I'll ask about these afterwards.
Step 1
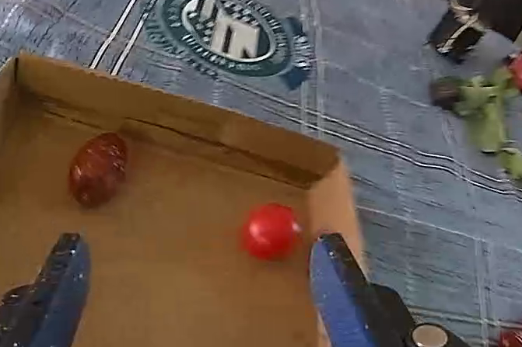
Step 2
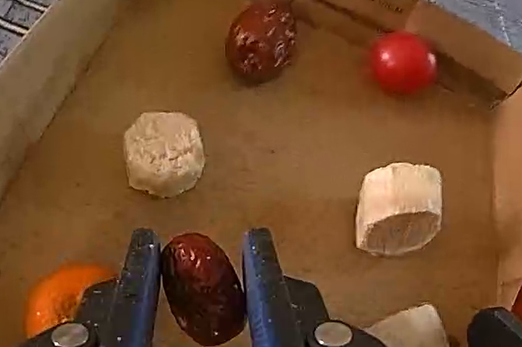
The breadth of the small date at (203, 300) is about 18mm.
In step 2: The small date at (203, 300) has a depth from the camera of 106mm.
